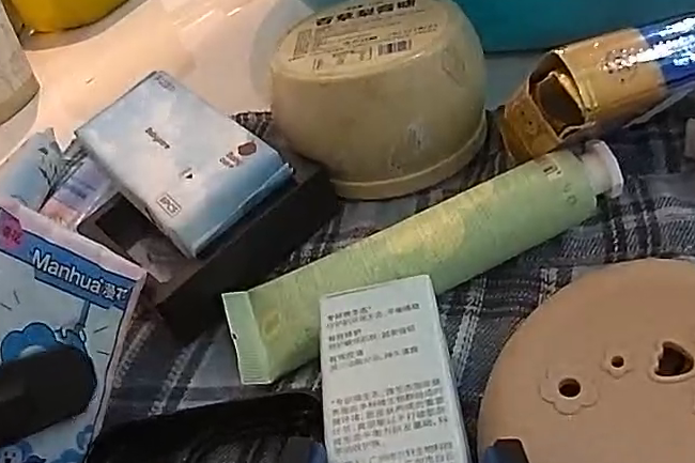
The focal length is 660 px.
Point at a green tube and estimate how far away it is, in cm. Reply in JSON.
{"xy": [530, 204], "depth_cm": 17.3}
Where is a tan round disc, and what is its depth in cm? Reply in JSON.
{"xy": [666, 402], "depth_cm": 12.9}
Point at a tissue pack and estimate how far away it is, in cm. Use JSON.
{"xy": [31, 286], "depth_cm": 14.7}
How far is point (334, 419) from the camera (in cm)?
13.1
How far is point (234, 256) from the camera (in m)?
0.19
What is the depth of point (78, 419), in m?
0.15
